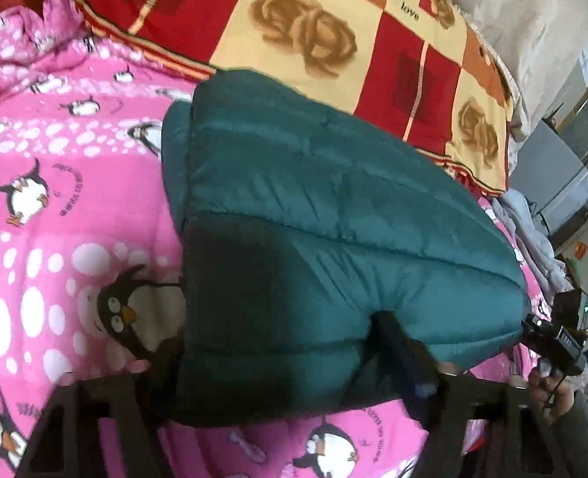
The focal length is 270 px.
> Work out how far the spot at (x=76, y=132) is from the camera's viewpoint.
[A] 4.1 inches
[B] 6.0 inches
[B] 6.0 inches
> Depth-wise, which is further back, the spot at (x=483, y=160) or the spot at (x=323, y=469)?
[A] the spot at (x=483, y=160)
[B] the spot at (x=323, y=469)
[A] the spot at (x=483, y=160)
> Tell which is farther away: the spot at (x=360, y=396) or the spot at (x=123, y=58).
[A] the spot at (x=360, y=396)
[B] the spot at (x=123, y=58)
[B] the spot at (x=123, y=58)
> Give the depth of the spot at (x=130, y=343) relative to the camera.
[A] 25.4 inches
[B] 6.9 inches
[C] 13.2 inches
[D] 3.6 inches
[D] 3.6 inches
> Is the separation between the spot at (x=194, y=252) and the camera under 9 inches?
[A] No
[B] Yes
[B] Yes
> Find the distance between the spot at (x=194, y=252) and the spot at (x=76, y=132).
[A] 6.9 inches
[B] 10.9 inches
[A] 6.9 inches
